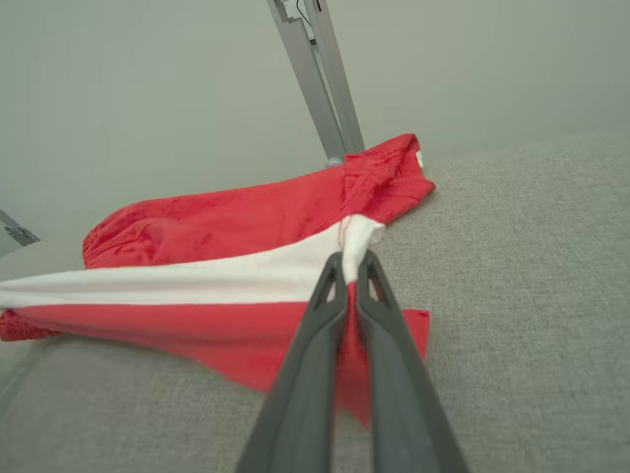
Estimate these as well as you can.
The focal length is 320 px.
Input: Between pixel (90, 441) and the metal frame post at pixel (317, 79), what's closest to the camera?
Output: Pixel (90, 441) is the nearer one.
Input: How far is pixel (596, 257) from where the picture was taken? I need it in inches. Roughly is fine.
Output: Depth: 6 inches.
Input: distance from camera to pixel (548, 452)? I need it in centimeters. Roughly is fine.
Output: Close to 11 centimeters.
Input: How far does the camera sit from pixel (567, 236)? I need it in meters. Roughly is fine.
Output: I'd say 0.17 meters.
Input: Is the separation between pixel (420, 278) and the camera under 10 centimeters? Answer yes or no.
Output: No
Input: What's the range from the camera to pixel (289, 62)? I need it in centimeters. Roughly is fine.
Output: That's 50 centimeters.
